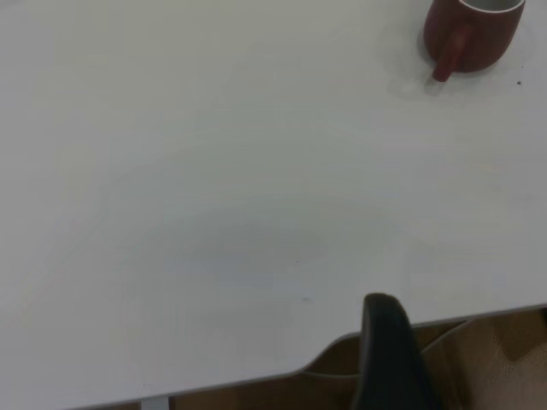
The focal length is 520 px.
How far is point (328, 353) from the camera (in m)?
0.458
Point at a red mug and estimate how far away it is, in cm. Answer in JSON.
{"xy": [467, 33], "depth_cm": 50.8}
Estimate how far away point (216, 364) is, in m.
0.447
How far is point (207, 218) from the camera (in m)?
0.504
